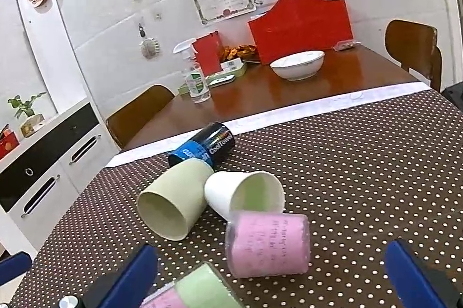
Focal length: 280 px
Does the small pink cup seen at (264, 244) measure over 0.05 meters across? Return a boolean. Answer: true
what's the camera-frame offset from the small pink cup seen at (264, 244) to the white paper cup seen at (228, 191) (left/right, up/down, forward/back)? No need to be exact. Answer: left: 0.04 meters, then up: 0.04 meters, then forward: 0.06 meters
